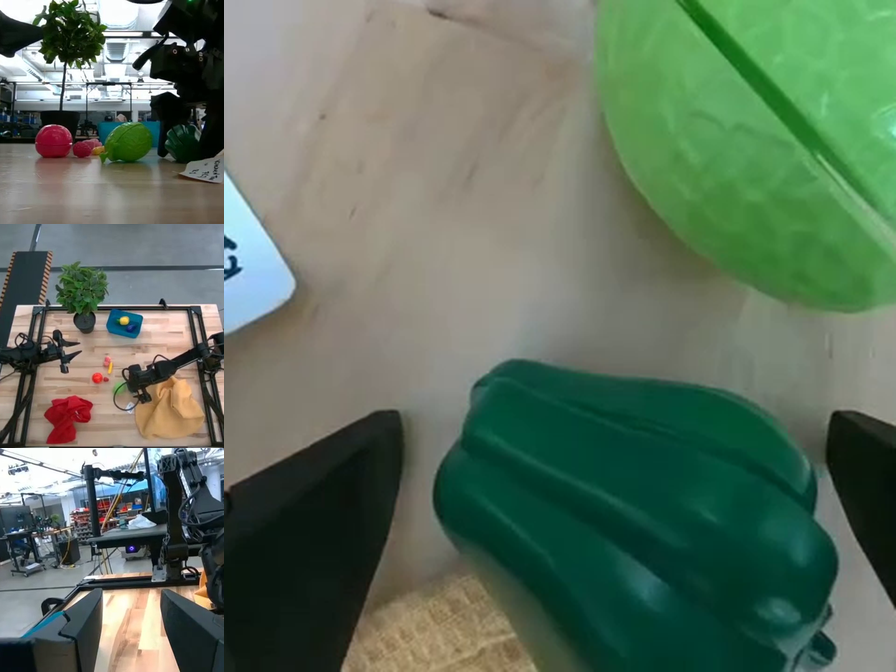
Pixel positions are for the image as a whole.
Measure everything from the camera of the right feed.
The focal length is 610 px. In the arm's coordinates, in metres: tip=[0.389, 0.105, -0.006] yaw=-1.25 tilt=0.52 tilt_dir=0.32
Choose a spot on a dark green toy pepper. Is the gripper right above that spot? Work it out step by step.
Dark green toy pepper: at (633, 514)
Spot straight below the gripper: (632, 437)
Offset right in the image ≈ -0.003 m
Offset up in the image ≈ -0.009 m
Image right, in the arm's axes = (cos(yaw), sin(yaw)) = (cos(-1.25), sin(-1.25)) = (0.315, -0.949)
Image up, in the arm's axes = (-sin(yaw), cos(yaw)) = (0.949, 0.315)
Move = offset right · image right + offset up · image up = -0.003 · (0.315, -0.949) + (-0.009) · (0.949, 0.315) = (-0.009, 0.000) m
Target = tip + move = (0.389, 0.105) + (-0.009, 0.000) = (0.380, 0.105) m
Distance to move = √((-0.009)² + 0.000²) = 0.009 m
Lined up (within 0.02 m)? 0.009 < 0.02, so yes
